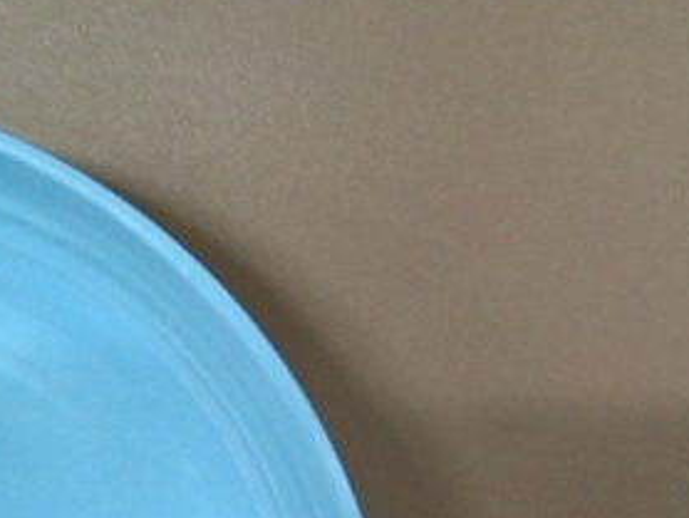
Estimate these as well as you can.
the spot at pixel (63, 392) distance to camera: 180 mm
distance from camera to the spot at pixel (164, 97): 182 mm
the spot at pixel (395, 105) z-depth: 177 mm
